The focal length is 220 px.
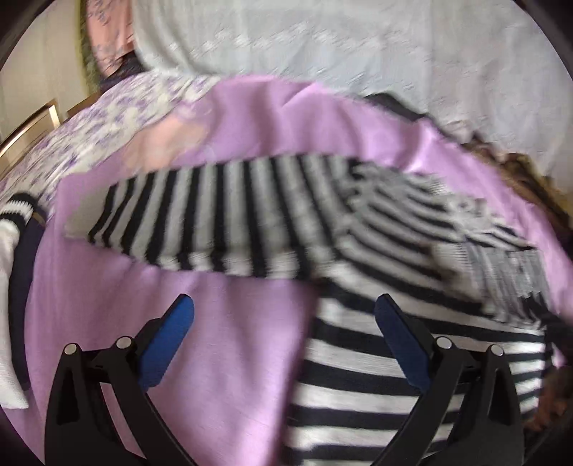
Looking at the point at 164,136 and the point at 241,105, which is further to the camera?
the point at 241,105

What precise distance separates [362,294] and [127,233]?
0.206 metres

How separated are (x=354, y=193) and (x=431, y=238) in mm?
107

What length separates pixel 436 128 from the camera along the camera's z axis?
44.2 centimetres

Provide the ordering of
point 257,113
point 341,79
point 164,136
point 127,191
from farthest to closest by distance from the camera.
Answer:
point 341,79 > point 257,113 > point 164,136 > point 127,191

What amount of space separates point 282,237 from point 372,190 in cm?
12.5

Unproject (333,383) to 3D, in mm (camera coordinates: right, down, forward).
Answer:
(31, 94, 116)

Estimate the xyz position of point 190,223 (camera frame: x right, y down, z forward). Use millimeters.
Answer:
(-82, -11, 180)

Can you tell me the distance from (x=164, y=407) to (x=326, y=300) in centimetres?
13.4

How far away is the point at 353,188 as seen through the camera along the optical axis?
21.3cm

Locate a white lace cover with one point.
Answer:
(340, 43)

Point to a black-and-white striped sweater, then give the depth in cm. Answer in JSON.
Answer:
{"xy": [376, 251], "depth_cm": 17.8}

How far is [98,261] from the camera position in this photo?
0.148 m

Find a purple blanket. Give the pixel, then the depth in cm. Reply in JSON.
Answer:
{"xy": [222, 358], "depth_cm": 12.1}

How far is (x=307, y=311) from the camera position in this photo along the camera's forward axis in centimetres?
14.4

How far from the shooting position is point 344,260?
0.513 ft

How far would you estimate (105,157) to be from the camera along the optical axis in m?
0.255

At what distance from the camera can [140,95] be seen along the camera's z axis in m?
0.439

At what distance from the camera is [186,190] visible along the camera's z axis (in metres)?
0.203

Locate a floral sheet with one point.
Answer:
(107, 118)

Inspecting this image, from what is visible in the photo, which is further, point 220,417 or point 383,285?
point 383,285
